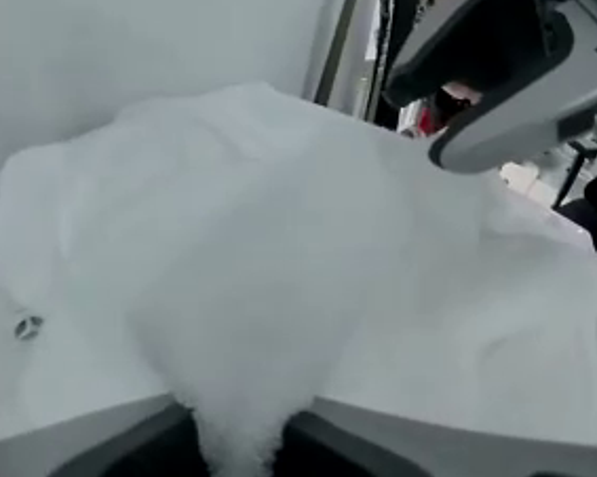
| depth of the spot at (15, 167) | 14.1 centimeters. |
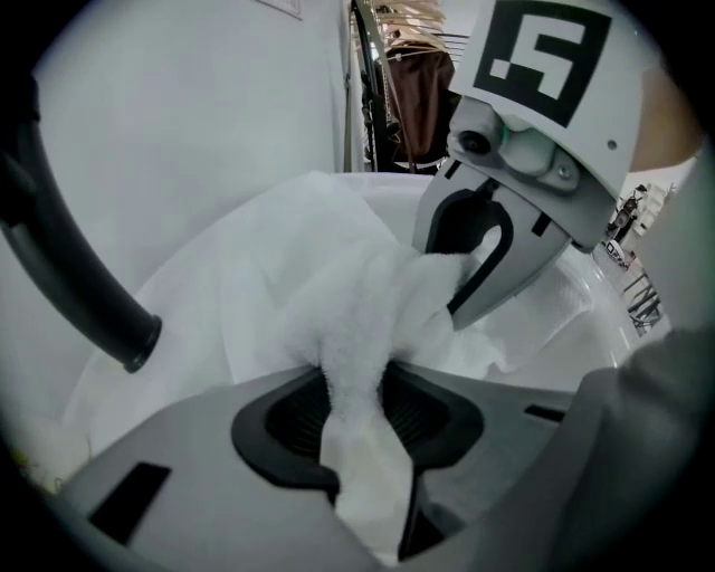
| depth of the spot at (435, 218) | 11.1 centimeters. |
